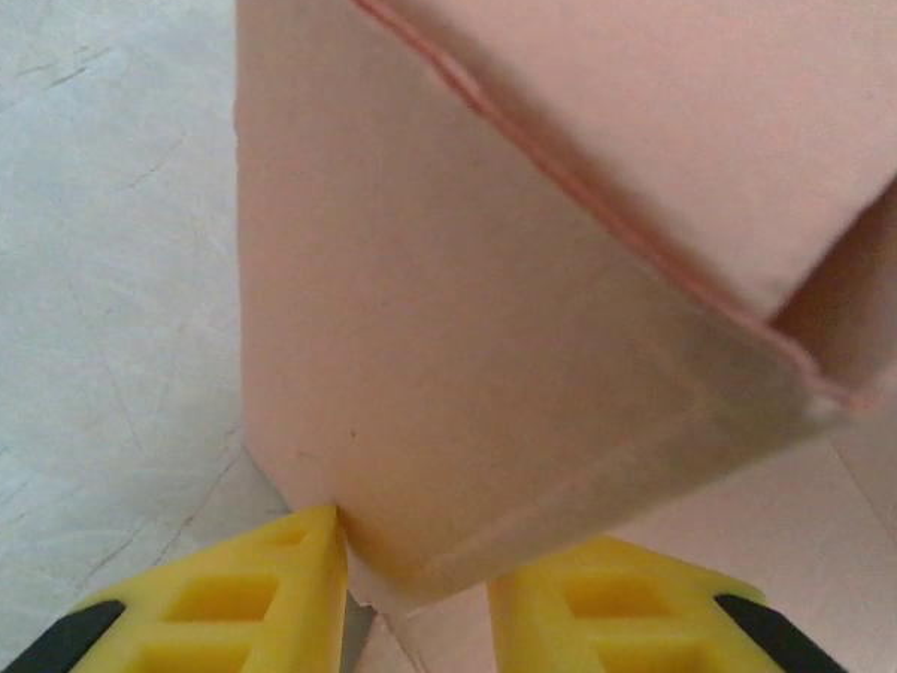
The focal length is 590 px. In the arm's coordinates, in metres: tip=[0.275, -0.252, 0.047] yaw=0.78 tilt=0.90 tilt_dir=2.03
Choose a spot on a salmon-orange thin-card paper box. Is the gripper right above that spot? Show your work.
Salmon-orange thin-card paper box: pixel (570, 203)
Spot straight below the gripper: (415, 538)
Error right in the image ≈ -0.014 m, ignoring height (the point only appears right of the landing spot because of the viewpoint)
Error up in the image ≈ 0.021 m
Image right, in the arm's axes = (cos(yaw), sin(yaw)) = (cos(0.78), sin(0.78)) = (0.711, 0.703)
Image up, in the arm's axes = (-sin(yaw), cos(yaw)) = (-0.703, 0.711)
Move = error right × image right + error up × image up = -0.014 × (0.711, 0.703) + 0.021 × (-0.703, 0.711) = (-0.025, 0.005) m
New position = tip + move = (0.275, -0.252) + (-0.025, 0.005) = (0.250, -0.247) m
Distance to move = √((-0.025)² + 0.005²) = 0.025 m
Lined up (within 0.02 m)? 0.025 ≥ 0.02, so no
